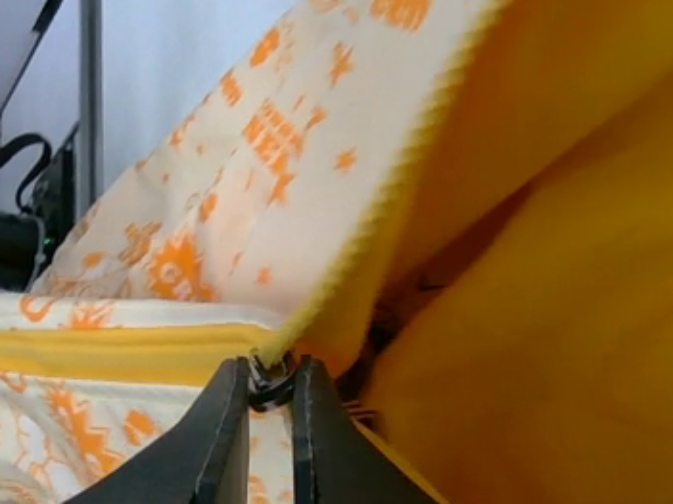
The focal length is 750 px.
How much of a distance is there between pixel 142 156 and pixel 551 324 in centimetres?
37.2

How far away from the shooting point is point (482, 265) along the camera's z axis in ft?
0.73

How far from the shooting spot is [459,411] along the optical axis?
22.1 centimetres

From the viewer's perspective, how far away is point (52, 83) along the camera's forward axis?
28.93 inches

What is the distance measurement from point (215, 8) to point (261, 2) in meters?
0.06

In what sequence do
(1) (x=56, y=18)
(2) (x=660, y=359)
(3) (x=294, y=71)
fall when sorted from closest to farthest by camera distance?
1. (2) (x=660, y=359)
2. (3) (x=294, y=71)
3. (1) (x=56, y=18)

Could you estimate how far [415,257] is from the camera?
0.23 metres

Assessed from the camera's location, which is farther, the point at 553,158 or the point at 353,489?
the point at 553,158

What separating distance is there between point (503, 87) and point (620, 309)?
68 mm

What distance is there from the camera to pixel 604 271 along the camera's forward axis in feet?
0.69

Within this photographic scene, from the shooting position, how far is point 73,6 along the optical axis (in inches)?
28.97

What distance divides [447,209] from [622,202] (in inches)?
1.87

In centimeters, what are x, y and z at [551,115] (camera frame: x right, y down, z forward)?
(5.9, -3.7, 21.0)

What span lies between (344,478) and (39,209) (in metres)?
0.62

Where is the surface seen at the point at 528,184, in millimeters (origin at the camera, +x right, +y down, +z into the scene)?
(56, -20, 224)

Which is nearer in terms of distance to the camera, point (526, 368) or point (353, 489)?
point (353, 489)

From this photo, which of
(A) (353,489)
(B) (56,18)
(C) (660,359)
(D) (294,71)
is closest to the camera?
(A) (353,489)

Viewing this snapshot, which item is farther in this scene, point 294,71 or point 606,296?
point 294,71

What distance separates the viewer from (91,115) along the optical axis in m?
0.66

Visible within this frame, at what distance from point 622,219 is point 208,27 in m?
0.34

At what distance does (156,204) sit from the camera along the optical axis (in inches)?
18.18

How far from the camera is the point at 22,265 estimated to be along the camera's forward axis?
0.57 meters

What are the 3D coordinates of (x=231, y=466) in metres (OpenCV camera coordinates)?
(-0.013, 0.026, 0.088)
